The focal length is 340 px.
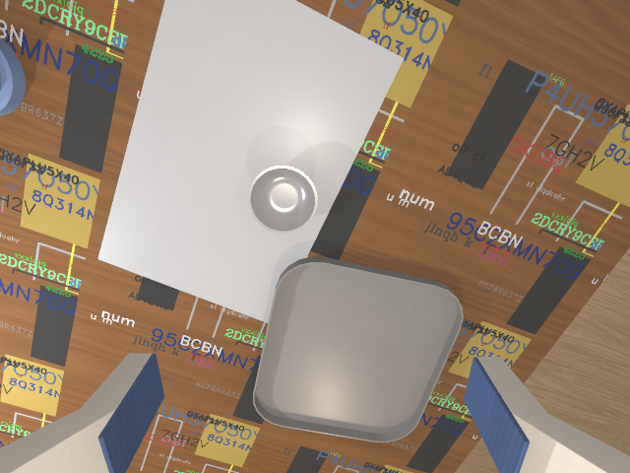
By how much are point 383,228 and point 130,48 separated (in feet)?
1.16

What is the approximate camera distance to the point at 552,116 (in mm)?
392

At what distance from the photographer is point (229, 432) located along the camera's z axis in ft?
1.83

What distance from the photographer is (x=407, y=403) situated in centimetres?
53.5

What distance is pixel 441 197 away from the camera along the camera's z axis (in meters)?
0.42

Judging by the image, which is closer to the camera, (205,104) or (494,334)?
(205,104)

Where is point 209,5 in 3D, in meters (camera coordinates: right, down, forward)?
(-0.110, -0.240, 0.352)

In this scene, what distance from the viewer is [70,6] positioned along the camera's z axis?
1.156 feet

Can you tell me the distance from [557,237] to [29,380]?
0.79m

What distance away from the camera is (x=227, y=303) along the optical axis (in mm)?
474

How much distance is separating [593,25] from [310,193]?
1.148 ft

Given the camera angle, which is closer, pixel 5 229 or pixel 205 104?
pixel 205 104

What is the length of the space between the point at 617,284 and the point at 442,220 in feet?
5.41

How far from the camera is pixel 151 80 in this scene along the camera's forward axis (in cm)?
37.6

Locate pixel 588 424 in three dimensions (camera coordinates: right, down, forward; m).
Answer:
(1.470, 1.009, 1.826)

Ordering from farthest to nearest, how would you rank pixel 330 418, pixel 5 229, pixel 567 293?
pixel 330 418
pixel 567 293
pixel 5 229

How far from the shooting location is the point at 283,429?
55.7 cm
